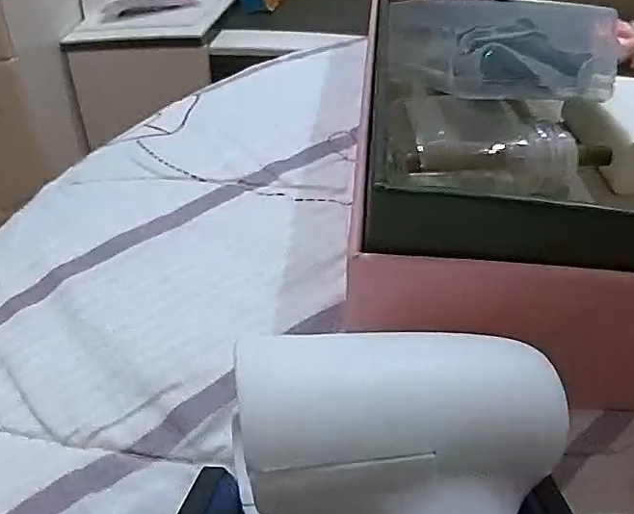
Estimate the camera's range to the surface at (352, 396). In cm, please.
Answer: Approximately 7.9cm
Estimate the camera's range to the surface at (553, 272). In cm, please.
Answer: Approximately 10.2cm
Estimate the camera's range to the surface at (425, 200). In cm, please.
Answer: Approximately 9.9cm
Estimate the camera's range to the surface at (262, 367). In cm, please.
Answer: Approximately 8.0cm
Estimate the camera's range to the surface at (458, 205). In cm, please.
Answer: Approximately 9.9cm
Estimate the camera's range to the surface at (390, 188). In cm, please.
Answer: Approximately 10.0cm
